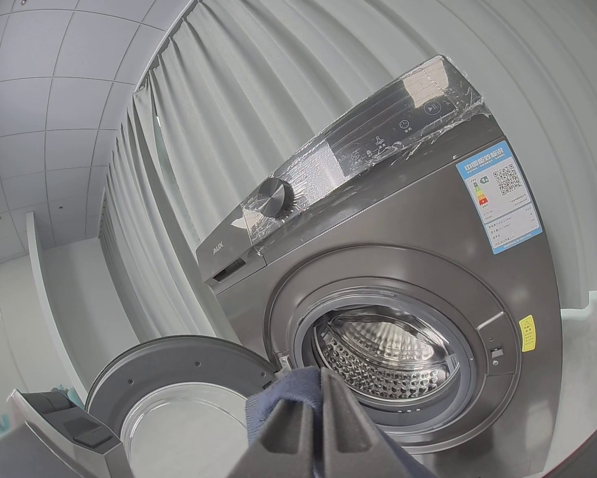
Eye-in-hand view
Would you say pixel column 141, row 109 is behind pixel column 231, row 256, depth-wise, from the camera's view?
Yes.
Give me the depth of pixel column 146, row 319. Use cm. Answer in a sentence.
The camera is 201.8 cm from pixel column 146, row 319.
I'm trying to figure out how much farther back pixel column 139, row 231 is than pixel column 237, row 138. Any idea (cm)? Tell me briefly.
About 55.1 cm.
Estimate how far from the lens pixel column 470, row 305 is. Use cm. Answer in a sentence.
It's 20.6 cm away.
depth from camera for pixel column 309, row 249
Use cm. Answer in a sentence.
Pixel column 309, row 249 sits about 30.8 cm away.
